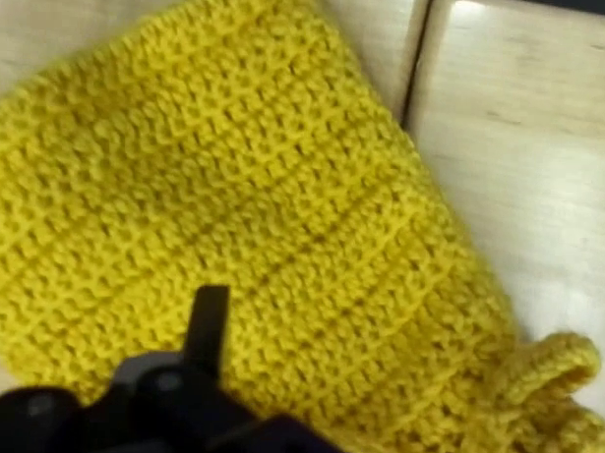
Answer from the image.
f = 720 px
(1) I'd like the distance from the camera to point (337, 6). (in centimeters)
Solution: 27.6 centimeters
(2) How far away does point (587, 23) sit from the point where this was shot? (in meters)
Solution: 0.271 meters
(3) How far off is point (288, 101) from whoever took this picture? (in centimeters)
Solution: 25.3 centimeters
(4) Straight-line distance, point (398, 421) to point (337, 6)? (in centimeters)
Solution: 15.4 centimeters
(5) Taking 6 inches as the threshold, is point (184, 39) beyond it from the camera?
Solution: yes
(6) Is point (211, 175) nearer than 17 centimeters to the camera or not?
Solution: no
